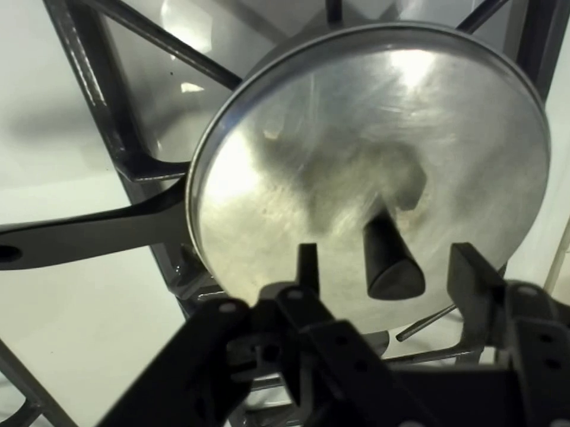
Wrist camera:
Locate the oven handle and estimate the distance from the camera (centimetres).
I can't find the oven handle in this picture.
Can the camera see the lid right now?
Yes
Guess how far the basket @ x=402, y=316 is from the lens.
I can't find the basket in this picture.
